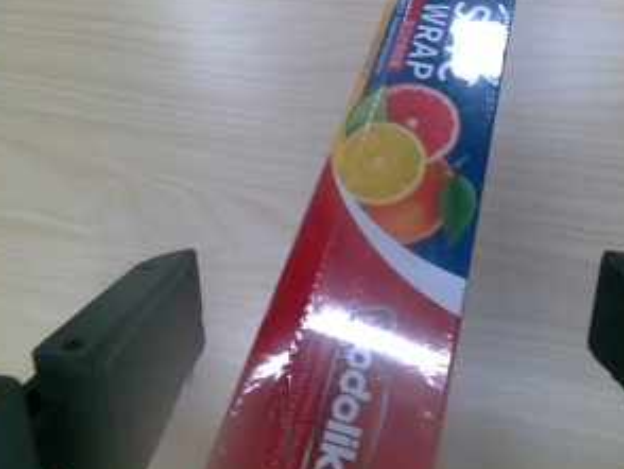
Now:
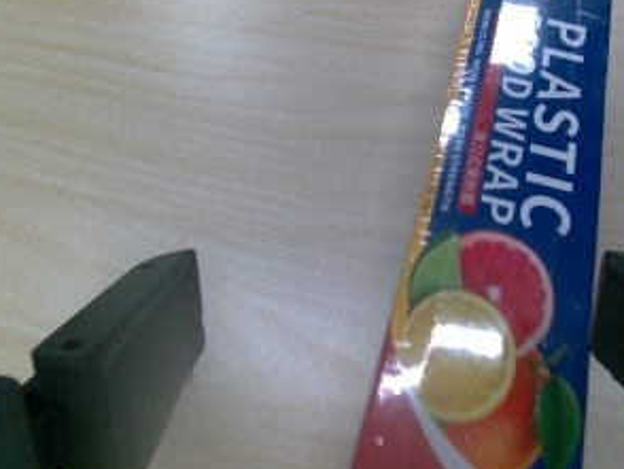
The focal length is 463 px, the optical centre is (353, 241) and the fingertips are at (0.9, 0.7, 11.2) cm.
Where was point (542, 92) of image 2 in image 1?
out of view
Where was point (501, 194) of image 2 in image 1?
[423, 60]
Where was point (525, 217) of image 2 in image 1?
[441, 74]
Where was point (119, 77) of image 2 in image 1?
[131, 35]
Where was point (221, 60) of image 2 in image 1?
[217, 18]
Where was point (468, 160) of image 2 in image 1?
[398, 39]
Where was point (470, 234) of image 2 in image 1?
[395, 85]
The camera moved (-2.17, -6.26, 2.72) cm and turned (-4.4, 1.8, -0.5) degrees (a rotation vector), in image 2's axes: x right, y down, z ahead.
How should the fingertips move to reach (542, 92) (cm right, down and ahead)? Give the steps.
Match in image 1: out of view, so can't triangulate
Depth ≈ 14.5 cm
Right of the camera = (x - centre x) × depth / focal length = (542 - 353) × 14.5 / 463 = 5.9 cm
Down from the camera = (y - centre y) × depth / focal length = (92 - 241) × 14.5 / 463 = -4.7 cm
From the fingertips = (right, down, depth) - fingertips = (5.9, -4.7, 14.5) - (0.9, 0.7, 11.2) = (5.0, -5.4, 3.3) cm
Between the fingers? no
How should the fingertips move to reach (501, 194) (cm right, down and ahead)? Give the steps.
Match in image 1: (423, 60)
Lens distortion: small
Without the rotation = (423, 60) rotated by (4.4, -1.8, 0.5) degrees = (412, 19)
Parallax in y = 19 - 194 = -175 px
Pixels from centre = 19 - 241 = -222 px
Depth = (focal length × move down - pixels from centre × move ahead) / parallax = (463 × (-6.26) - (-222) × 2.72) / (-175) = (-2898.38 - (-603.84)) / (-175) = -2294.54 / (-175) = 13.1 cm
Right of the camera = (x - centre x) × depth / focal length = (501 - 353) × 13.1 / 463 = 4.2 cm
Down from the camera = (y - centre y) × depth / focal length = (194 - 241) × 13.1 / 463 = -1.3 cm
From the fingertips = (right, down, depth) - fingertips = (4.2, -1.3, 13.1) - (0.9, 0.7, 11.2) = (3.3, -2.0, 1.9) cm
Between the fingers? no
